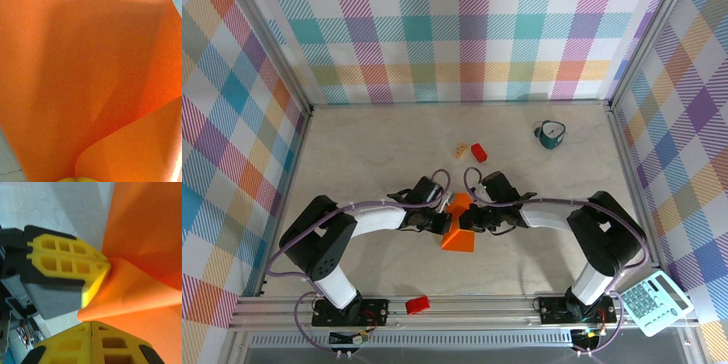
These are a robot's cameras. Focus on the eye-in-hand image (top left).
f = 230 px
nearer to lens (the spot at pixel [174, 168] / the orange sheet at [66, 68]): orange sheet at [66, 68]
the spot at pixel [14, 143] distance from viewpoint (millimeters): 82
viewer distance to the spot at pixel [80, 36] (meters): 0.093
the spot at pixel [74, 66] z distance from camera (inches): 3.6
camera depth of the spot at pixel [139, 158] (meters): 0.104
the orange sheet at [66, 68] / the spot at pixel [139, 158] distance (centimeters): 5.2
